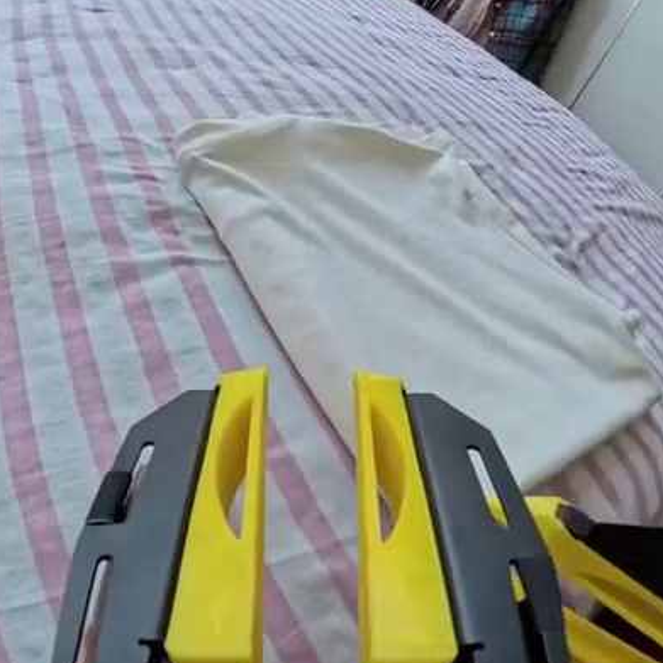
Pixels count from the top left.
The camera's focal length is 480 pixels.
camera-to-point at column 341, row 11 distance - 1120 millimeters
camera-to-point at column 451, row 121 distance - 786 millimeters
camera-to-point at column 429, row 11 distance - 2062 millimeters
